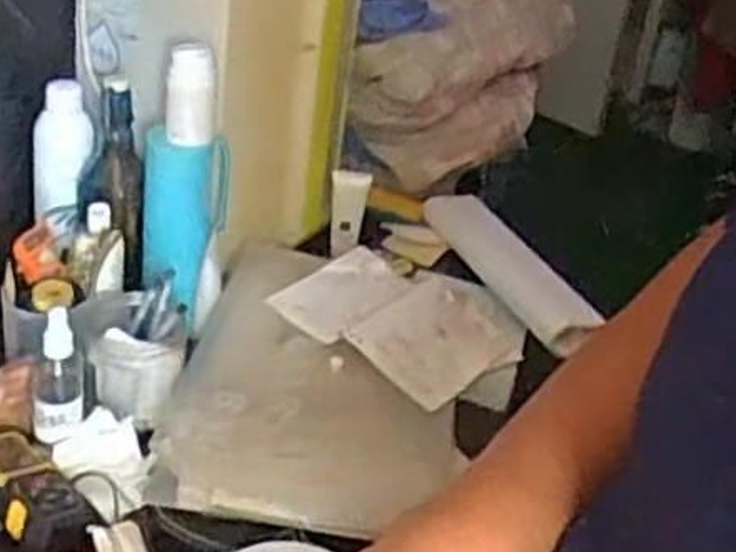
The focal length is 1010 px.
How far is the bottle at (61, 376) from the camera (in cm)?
81.8
